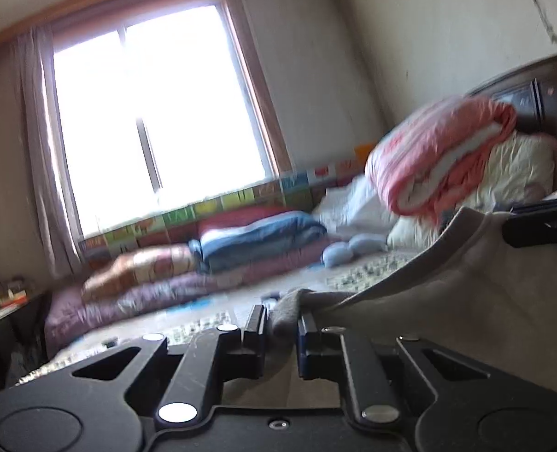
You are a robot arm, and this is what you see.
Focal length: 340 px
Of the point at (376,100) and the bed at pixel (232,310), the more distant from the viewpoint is the point at (376,100).
